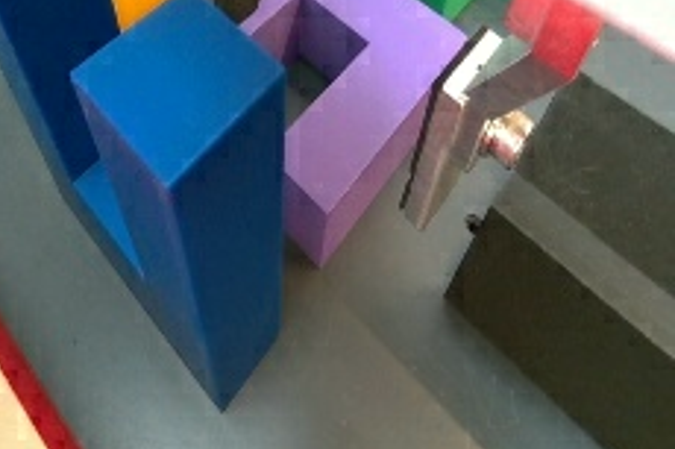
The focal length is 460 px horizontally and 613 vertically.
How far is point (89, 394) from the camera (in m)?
0.16
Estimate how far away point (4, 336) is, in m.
0.16
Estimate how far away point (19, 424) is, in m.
0.10
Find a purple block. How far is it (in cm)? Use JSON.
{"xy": [382, 51], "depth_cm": 19.9}
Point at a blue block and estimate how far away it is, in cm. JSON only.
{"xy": [186, 112], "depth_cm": 8.5}
